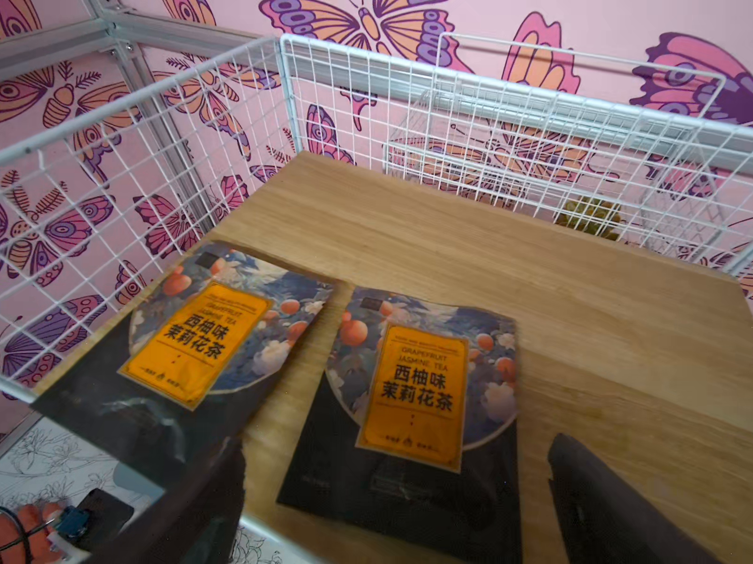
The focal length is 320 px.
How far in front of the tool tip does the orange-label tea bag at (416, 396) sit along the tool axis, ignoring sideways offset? 3.1 cm
